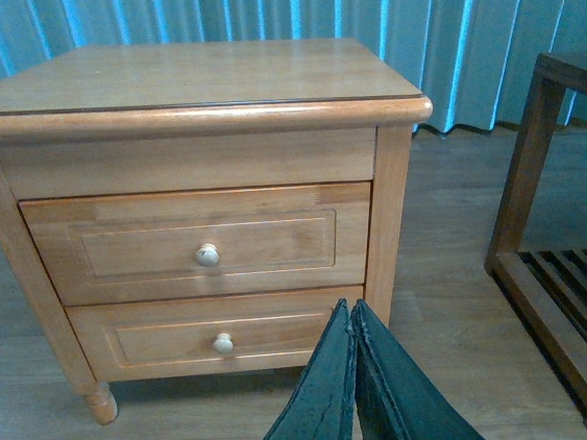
<question>What distance is point [211, 251] from the camera at? Tell me briefly.</question>
<answer>The scene depth at point [211, 251] is 18.1 inches.</answer>
<question>Give a pixel on a shorter drawer, and its distance along the optical axis in inches. Answer "null" if you can't see it.</question>
<answer>[218, 336], 21.9 inches</answer>
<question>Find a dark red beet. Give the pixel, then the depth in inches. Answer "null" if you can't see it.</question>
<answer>null</answer>
<question>Please compute the straight-line distance between point [480, 77] and point [502, 43]. Tell me briefly.</question>
<answer>The Euclidean distance from point [480, 77] to point [502, 43] measures 5.4 inches.</answer>
<question>Give a pixel on the taller drawer, and its distance along the optical axis in inches. Answer "null" if you can't see it.</question>
<answer>[197, 242], 18.6 inches</answer>
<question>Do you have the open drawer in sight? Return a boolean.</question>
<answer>False</answer>
